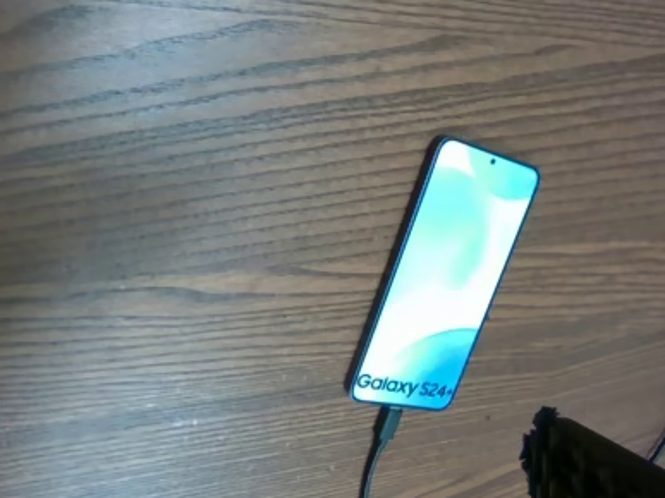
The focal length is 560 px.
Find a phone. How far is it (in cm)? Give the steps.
Pixel: (478, 188)
Endpoints: (393, 404), (490, 151)
Size in the image = √((490 - 393)² + (404 - 151)²) = 271 px
True size ≈ 15.6 cm
Distance = focal length · true size / size in the image = 560 · 15.6 / 271 = 32.2 cm
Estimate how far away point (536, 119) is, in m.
0.321
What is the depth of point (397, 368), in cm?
32.5
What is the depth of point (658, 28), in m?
0.332
